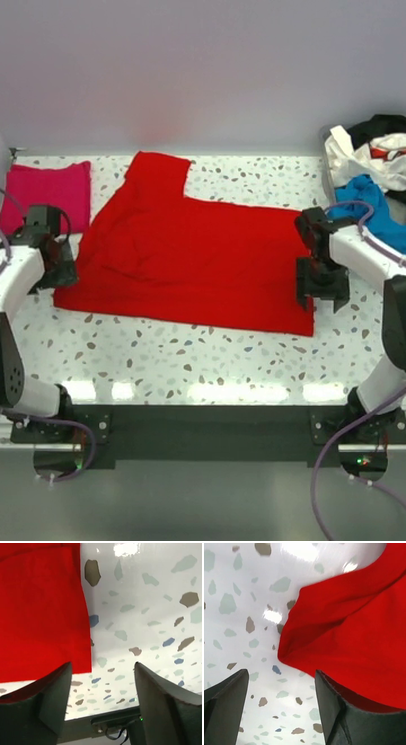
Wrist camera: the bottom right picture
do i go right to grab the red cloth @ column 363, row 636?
yes
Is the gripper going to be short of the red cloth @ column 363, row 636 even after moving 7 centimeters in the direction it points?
no
